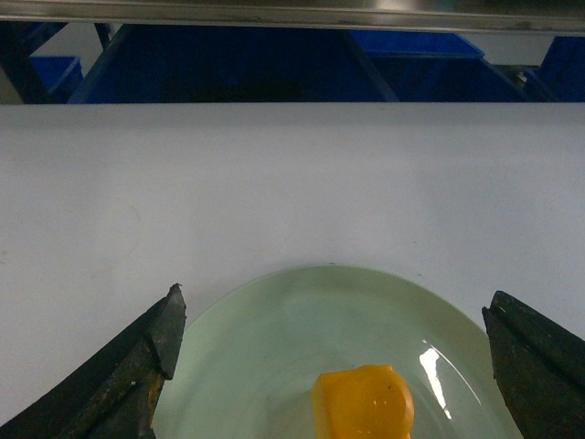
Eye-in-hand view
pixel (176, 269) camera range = 0.210 m
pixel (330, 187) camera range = 0.258 m
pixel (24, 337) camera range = 0.182 m
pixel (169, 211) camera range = 0.234 m
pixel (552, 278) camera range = 0.229 m
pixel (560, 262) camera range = 0.238 m
